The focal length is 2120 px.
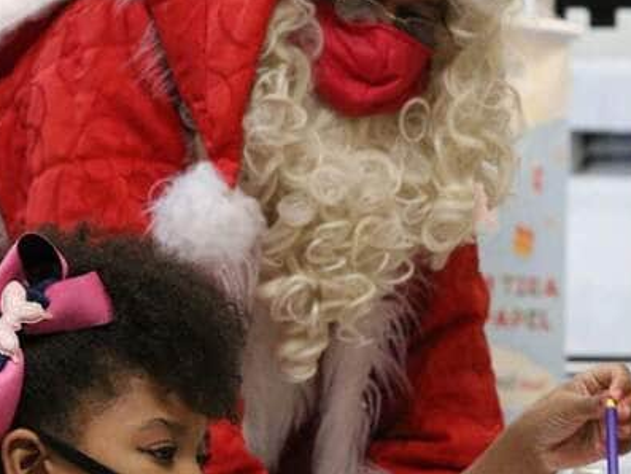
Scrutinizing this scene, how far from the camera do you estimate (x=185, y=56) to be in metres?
2.18

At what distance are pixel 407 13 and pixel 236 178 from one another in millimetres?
281

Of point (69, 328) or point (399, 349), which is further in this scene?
point (399, 349)

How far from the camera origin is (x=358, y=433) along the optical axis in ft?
7.40

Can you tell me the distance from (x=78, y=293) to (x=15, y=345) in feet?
0.19

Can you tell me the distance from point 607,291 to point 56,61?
15.3 feet

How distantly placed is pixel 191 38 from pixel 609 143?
4.74m

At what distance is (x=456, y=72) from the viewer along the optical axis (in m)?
2.31

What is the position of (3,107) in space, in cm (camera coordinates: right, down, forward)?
(-32, -13, 225)

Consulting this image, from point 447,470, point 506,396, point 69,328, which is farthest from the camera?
point 506,396

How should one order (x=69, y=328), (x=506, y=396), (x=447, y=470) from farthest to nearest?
(x=506, y=396)
(x=447, y=470)
(x=69, y=328)

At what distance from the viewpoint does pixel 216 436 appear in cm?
201

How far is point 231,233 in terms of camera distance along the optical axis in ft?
6.86

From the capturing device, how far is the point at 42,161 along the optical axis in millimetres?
2126

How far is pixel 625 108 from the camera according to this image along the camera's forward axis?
6.67 m

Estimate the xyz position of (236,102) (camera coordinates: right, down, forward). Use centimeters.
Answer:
(-8, -14, 216)

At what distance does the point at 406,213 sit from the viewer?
2.24 meters

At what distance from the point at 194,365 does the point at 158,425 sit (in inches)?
2.3

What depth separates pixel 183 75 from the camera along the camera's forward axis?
2.18 meters

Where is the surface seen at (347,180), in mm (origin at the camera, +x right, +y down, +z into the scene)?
(33, -58, 2194)

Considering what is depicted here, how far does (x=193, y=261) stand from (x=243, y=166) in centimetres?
19
